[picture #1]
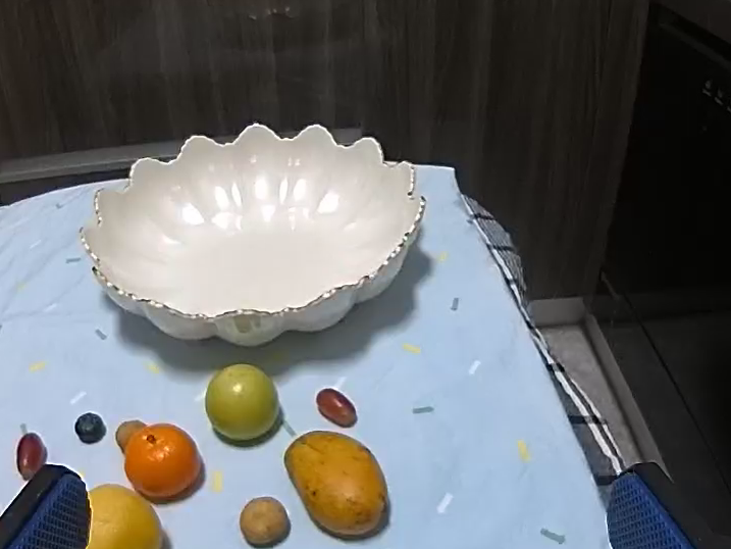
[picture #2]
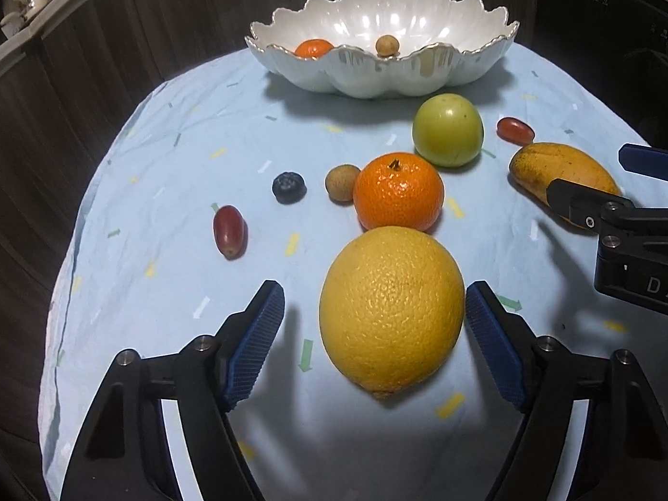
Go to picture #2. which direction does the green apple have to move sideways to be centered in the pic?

left

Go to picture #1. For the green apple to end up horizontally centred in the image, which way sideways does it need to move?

right

